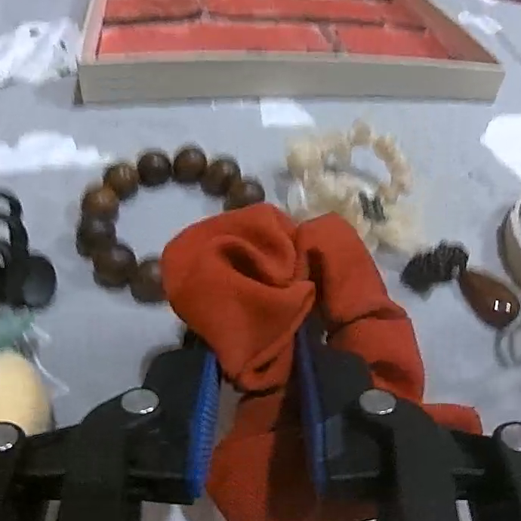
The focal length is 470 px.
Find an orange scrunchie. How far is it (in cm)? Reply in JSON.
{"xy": [244, 277], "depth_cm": 10.6}
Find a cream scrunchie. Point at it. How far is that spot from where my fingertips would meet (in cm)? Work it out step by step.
Where the fingertips would meet: at (254, 313), depth ≈ 13.1 cm
Cream scrunchie: at (319, 161), depth ≈ 24.1 cm
Forward = object depth − fingertip depth = 24.1 − 13.1 = 11.0 cm
Right of the fingertips ≈ 3.4 cm
Down from the fingertips ≈ -5.0 cm
Total distance = √(forward² + right² + down²) = √(11.0² + 3.4² + (-5.0)²) = 12.6 cm
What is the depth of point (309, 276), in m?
0.119
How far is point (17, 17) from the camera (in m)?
0.378
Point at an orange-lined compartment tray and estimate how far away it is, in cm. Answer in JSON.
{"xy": [172, 25], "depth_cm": 39.0}
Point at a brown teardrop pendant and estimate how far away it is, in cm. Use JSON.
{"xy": [487, 294], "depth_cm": 20.4}
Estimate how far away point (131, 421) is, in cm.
7.0
